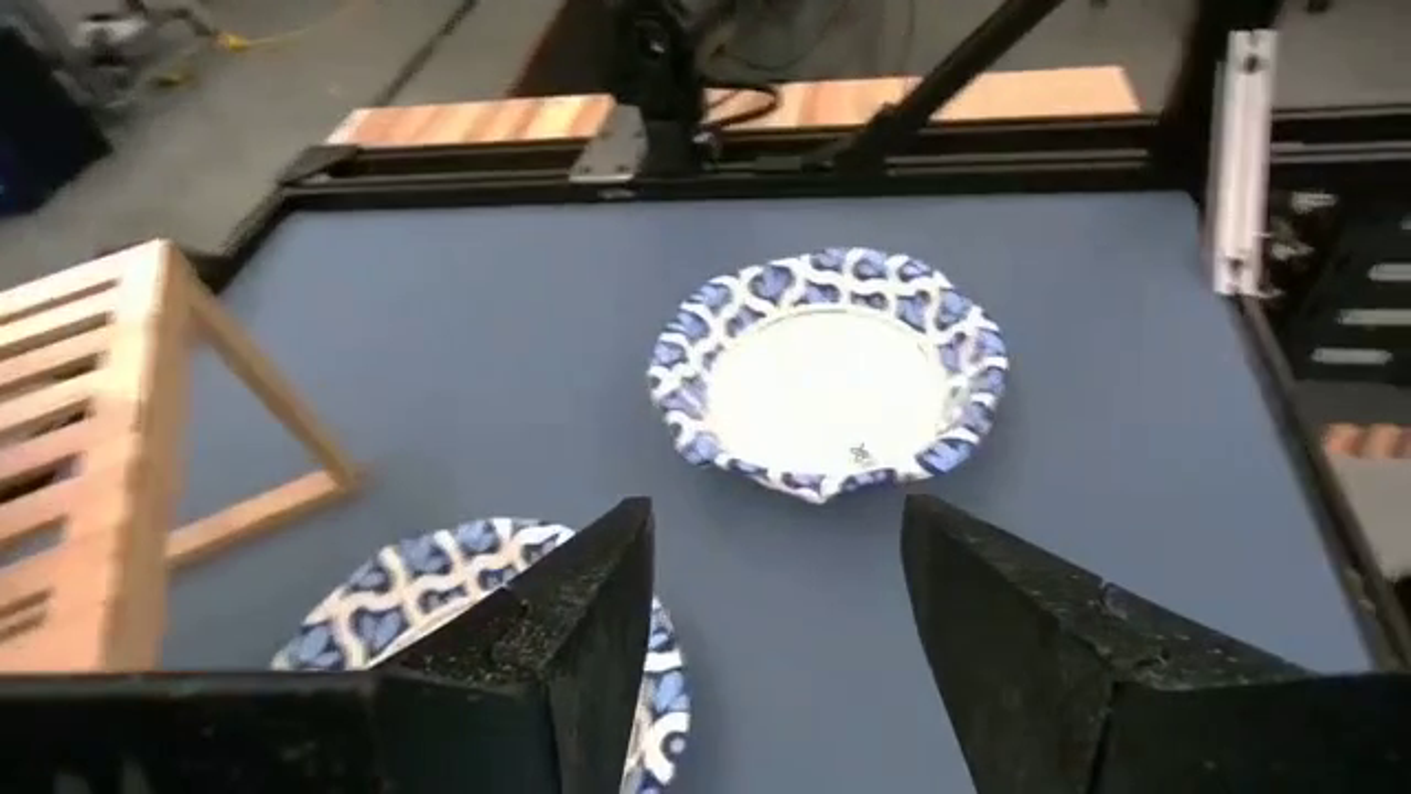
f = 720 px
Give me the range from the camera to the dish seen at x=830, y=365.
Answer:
16.8 in
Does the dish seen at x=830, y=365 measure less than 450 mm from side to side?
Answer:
Yes
